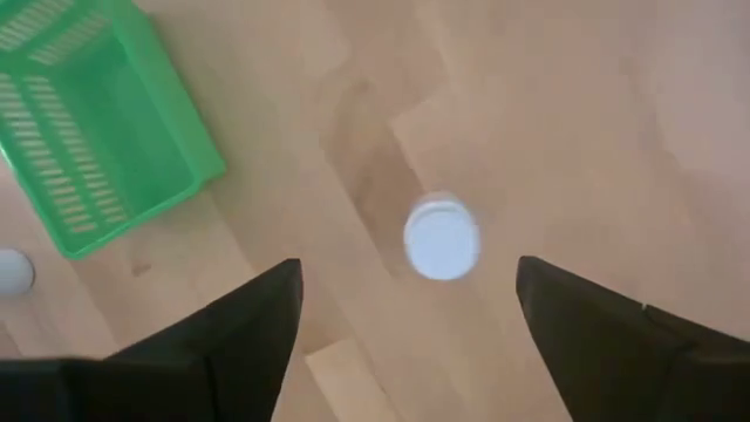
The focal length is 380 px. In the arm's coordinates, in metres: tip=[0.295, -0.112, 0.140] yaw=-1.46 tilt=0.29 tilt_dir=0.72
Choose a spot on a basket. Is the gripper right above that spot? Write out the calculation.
Basket: at (110, 152)
Where the gripper would land: (423, 226)
Error right in the image ≈ -0.239 m
Error up in the image ≈ 0.038 m
Image right, in the arm's axes = (cos(yaw), sin(yaw)) = (cos(-1.46), sin(-1.46)) = (0.111, -0.994)
Image up, in the arm's axes = (-sin(yaw), cos(yaw)) = (0.994, 0.111)
Move = error right × image right + error up × image up = -0.239 × (0.111, -0.994) + 0.038 × (0.994, 0.111) = (0.011, 0.242) m
Target = tip + move = (0.295, -0.112) + (0.011, 0.242) = (0.306, 0.130) m
Distance to move = √(0.011² + 0.242²) = 0.242 m
Lined up (within 0.02 m)? 0.242 ≥ 0.02, so no
